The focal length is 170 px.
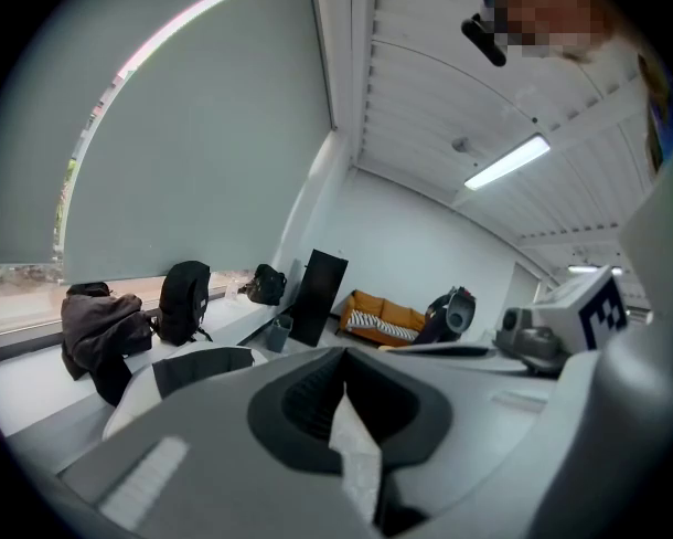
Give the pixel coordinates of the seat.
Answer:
[192,369]

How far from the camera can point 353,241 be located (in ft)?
9.114

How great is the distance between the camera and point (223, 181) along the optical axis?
75.6cm

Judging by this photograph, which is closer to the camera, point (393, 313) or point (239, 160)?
point (239, 160)

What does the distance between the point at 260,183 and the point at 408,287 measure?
2.633m

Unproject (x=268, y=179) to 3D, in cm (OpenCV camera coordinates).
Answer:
(-52.5, -68.8, 113.6)

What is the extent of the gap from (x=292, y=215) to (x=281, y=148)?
2.653 ft

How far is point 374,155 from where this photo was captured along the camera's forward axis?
2466mm

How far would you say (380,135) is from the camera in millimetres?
1946

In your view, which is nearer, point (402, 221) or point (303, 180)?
point (303, 180)

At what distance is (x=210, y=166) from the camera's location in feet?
2.061

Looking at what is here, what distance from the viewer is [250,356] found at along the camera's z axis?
2.381 feet

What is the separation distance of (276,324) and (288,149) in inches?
63.71

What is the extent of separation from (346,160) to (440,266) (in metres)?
2.414

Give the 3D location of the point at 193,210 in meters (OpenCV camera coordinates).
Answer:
(-0.709, -0.288, 0.655)

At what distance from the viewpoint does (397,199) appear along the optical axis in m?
2.710

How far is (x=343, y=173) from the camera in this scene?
8.119 ft

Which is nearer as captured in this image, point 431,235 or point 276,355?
point 276,355
